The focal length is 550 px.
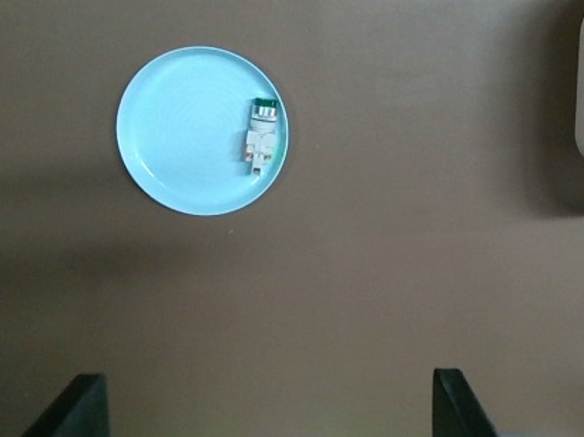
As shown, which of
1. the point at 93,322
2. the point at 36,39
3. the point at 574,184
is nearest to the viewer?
the point at 36,39

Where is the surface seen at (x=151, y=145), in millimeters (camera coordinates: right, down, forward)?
(-154, -81, 609)

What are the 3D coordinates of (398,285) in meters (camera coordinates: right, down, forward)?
(0.128, 0.080, 0.668)

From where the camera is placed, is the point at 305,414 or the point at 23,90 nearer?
the point at 23,90

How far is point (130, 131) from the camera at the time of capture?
601 millimetres

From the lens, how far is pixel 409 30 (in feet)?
1.892

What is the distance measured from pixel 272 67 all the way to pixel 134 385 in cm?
42.5

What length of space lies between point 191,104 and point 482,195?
346 millimetres

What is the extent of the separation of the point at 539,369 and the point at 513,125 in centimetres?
31.8

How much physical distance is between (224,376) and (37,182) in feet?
1.052

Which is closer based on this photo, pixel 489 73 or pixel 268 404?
pixel 489 73

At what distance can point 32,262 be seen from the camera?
2.149 feet

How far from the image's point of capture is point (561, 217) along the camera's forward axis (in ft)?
2.111

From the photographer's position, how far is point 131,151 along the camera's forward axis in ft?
1.990

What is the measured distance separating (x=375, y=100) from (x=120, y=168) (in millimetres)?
294

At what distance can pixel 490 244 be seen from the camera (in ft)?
2.142

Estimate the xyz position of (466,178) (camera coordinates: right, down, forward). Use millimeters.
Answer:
(201, -46, 628)

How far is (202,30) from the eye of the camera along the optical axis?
0.575 metres

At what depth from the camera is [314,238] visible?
64.9cm

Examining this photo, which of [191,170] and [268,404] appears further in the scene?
[268,404]

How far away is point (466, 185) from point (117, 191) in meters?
0.399

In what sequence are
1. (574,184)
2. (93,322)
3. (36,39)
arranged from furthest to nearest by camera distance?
(93,322)
(574,184)
(36,39)

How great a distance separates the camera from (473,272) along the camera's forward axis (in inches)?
26.16
